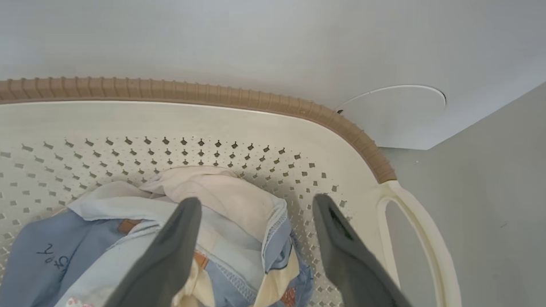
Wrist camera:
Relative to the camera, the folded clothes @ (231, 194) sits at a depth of 0.22 meters.
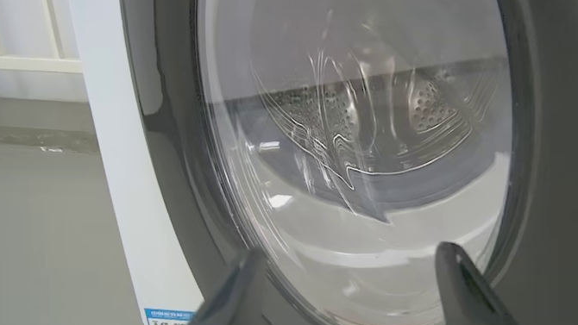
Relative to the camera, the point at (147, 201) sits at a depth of 0.50 meters.
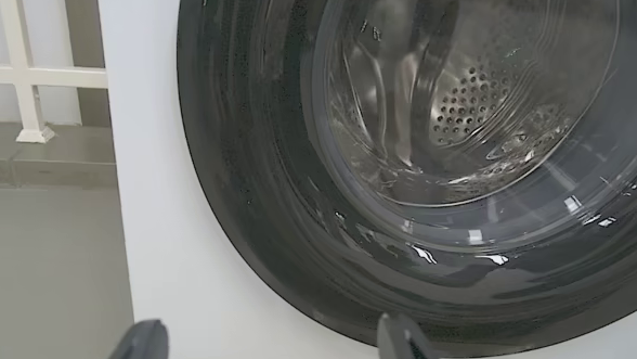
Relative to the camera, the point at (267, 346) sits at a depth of 0.50 meters.
